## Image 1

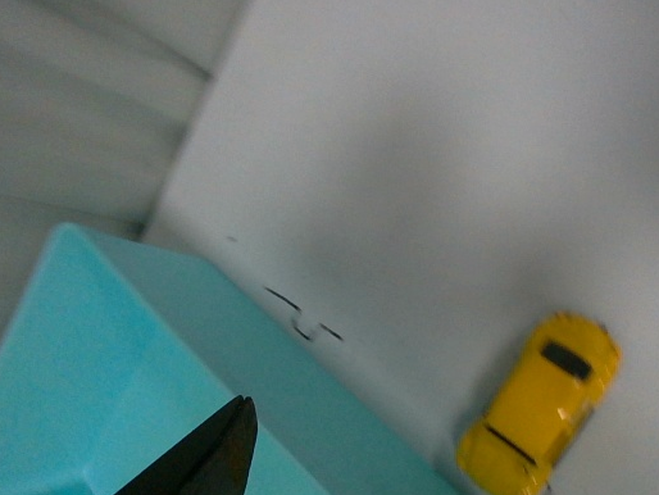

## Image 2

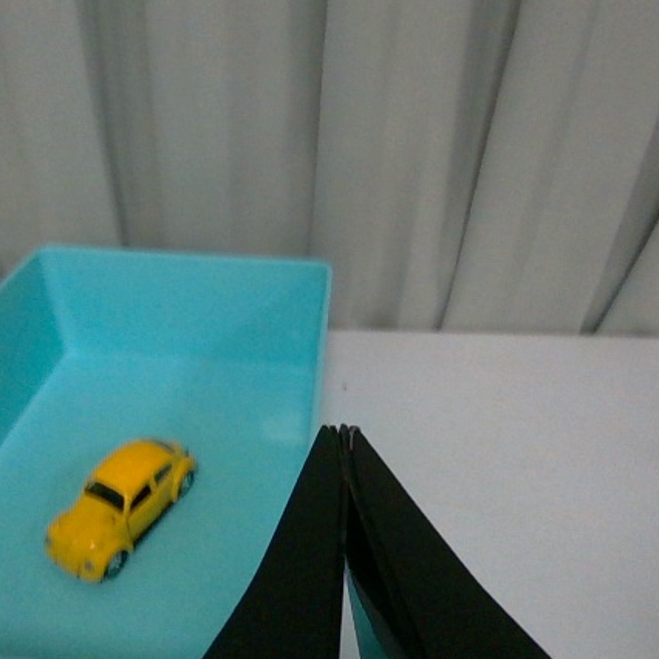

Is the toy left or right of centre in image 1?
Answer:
right
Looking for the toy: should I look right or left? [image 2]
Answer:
left
